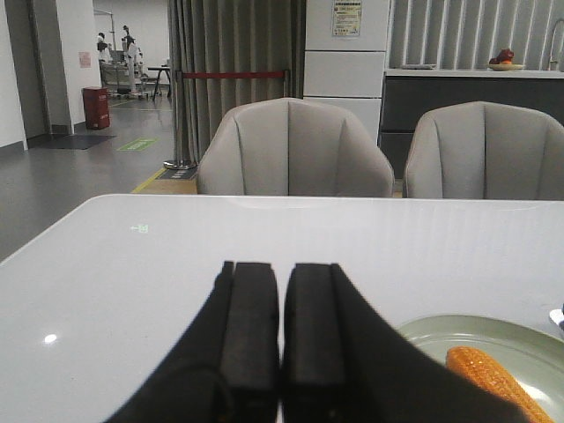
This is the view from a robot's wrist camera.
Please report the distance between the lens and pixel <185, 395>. Pixel <185, 395> has a depth from the camera of 0.066 meters.
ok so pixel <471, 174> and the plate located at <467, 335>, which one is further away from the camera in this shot Between pixel <471, 174> and the plate located at <467, 335>, the greater distance from the camera belongs to pixel <471, 174>.
